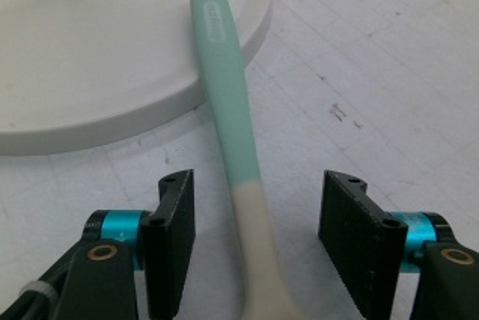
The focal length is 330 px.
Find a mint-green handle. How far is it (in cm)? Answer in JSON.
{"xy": [214, 29], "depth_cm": 13.1}
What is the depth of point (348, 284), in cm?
8.0
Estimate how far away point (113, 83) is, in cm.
13.0
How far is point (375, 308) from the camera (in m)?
0.071
